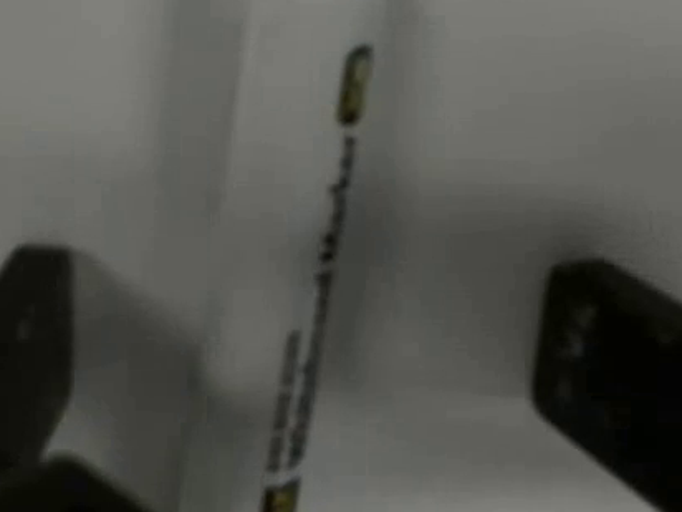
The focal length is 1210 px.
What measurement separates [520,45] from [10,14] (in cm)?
6.1

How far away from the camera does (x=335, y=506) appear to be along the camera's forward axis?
0.575 feet

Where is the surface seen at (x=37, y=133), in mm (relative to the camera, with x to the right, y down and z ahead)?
(-37, -15, 146)

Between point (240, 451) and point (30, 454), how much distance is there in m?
0.03

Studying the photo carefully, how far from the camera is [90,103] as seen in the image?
5.72 inches

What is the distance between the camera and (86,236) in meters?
0.15

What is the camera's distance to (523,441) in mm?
176

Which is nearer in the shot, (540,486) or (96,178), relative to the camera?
(96,178)

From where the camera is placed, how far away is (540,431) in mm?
176

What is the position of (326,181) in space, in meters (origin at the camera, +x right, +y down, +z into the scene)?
(-0.002, -0.008, 0.140)

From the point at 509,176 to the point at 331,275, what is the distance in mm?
27

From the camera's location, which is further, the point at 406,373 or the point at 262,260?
the point at 406,373

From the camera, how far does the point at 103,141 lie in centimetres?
14.7

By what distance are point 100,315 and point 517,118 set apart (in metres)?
0.06

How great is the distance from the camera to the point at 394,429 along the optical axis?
0.17 meters

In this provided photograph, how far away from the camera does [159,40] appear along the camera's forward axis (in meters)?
0.14

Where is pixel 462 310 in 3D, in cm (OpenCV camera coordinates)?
(1.5, 0.7, 16.6)

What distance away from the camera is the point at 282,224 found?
5.60 inches

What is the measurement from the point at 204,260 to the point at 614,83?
0.05 metres

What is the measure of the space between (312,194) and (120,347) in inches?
1.46
